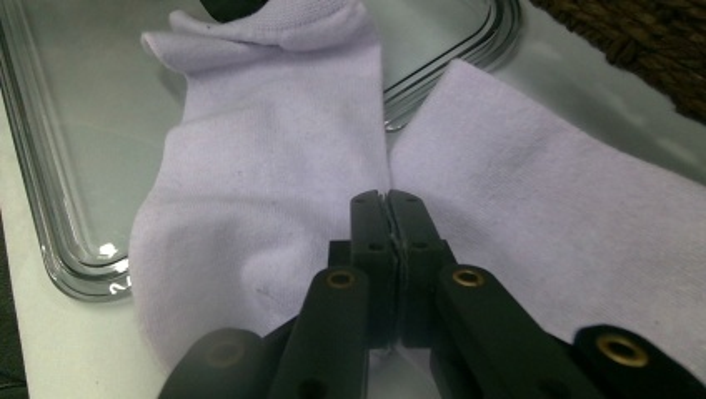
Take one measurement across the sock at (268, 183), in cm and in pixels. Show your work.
True size ≈ 7.1 cm
Opposite edges: (155, 183), (388, 183)
Size in the image = 388 - 155 = 233 px
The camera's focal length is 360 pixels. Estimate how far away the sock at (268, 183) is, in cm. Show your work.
Depth = focal length * true size / size in the image = 360 * 7.1 / 233 = 11.0 cm
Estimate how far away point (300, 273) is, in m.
0.093
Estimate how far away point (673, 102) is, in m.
0.116
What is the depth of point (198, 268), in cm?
9.4
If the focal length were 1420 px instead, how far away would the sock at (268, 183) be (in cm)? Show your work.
Depth = focal length * true size / size in the image = 1420 * 7.1 / 233 = 43.3 cm
